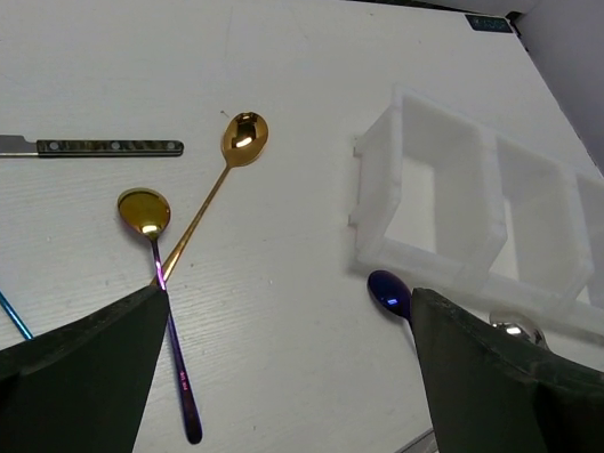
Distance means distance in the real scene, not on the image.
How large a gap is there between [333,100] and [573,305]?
349 millimetres

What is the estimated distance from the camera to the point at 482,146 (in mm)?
473

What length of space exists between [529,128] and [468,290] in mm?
357

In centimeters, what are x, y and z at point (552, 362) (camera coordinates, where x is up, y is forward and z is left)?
(-2.6, 8.4, -4.8)

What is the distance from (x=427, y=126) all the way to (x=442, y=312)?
40.2 centimetres

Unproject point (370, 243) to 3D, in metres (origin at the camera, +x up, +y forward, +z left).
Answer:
(-0.016, 0.405, -0.062)

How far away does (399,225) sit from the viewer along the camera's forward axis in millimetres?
481

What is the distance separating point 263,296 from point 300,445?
124mm

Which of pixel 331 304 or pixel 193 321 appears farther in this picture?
pixel 331 304

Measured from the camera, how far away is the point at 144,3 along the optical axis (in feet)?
1.534

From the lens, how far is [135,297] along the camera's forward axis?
129 millimetres

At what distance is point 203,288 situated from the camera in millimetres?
367

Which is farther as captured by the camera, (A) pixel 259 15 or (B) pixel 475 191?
(A) pixel 259 15

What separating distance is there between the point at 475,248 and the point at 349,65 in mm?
277

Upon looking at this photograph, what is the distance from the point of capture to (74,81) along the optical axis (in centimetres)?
39.8

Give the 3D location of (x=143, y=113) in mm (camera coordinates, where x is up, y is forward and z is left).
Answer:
(103, 413, 145)

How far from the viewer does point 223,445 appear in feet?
1.055

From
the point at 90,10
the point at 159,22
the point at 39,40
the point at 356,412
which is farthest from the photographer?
the point at 159,22

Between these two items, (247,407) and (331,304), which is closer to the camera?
(247,407)

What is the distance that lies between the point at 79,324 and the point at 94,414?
2.1 centimetres

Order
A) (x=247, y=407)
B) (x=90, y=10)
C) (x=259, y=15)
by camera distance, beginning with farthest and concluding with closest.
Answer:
(x=259, y=15), (x=90, y=10), (x=247, y=407)

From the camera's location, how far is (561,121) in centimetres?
72.6

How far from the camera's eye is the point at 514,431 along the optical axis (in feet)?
0.248
